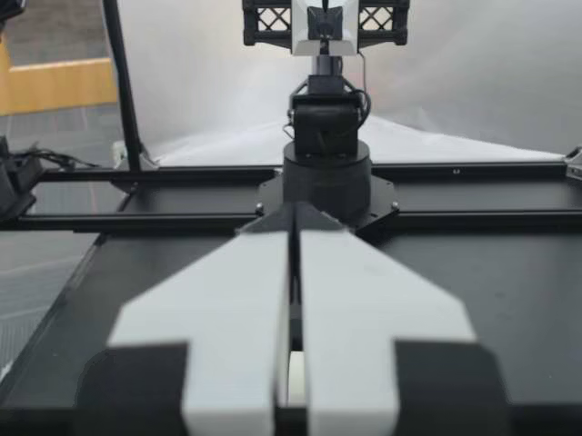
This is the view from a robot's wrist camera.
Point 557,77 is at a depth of one hundred two centimetres.
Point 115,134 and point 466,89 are two hundred fourteen centimetres apart.
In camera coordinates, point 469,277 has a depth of sixty-nine centimetres.
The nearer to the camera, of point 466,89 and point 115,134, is point 466,89.
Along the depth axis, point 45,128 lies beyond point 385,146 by one hundred eighty-nine centimetres.
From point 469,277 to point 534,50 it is fifty-four centimetres.
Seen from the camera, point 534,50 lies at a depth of one hundred two centimetres.
